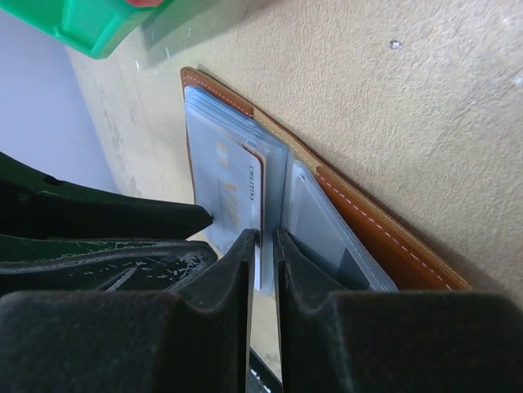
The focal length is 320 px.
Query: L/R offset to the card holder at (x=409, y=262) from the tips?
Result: 4.0 centimetres to the right.
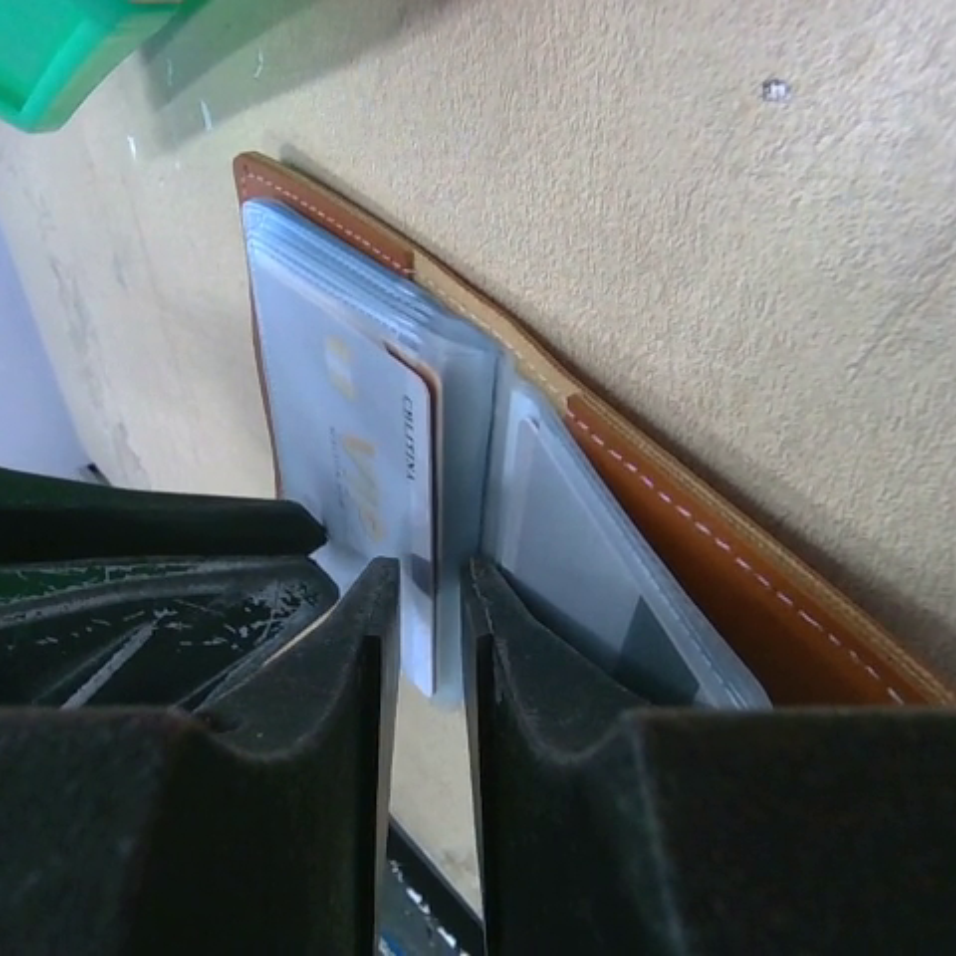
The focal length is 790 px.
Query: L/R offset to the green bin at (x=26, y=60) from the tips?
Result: 8.6 centimetres to the left.
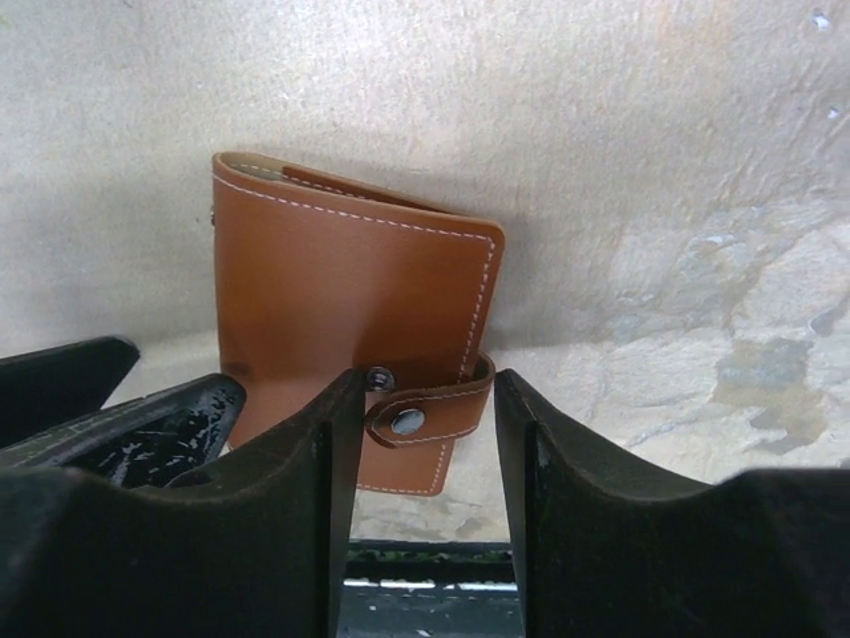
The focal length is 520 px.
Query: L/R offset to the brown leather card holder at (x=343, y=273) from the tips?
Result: 2.2 centimetres to the left.
